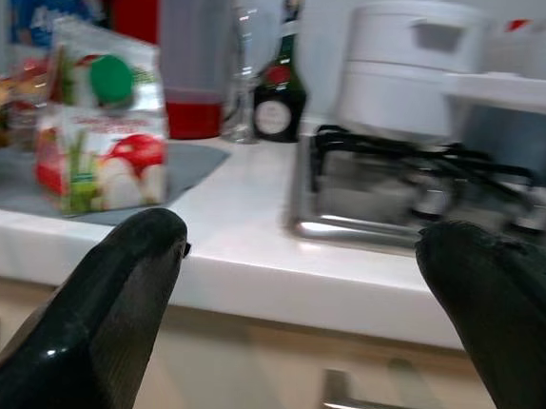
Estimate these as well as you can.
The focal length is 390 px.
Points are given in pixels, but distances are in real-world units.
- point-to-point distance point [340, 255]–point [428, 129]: 330 millimetres
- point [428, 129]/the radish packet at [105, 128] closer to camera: The radish packet at [105, 128]
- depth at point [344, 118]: 563 millimetres
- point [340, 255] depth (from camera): 251 millimetres
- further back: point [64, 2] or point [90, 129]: Point [64, 2]
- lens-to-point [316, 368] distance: 262 millimetres
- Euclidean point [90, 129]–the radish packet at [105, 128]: 9 millimetres
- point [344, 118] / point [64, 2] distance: 381 millimetres
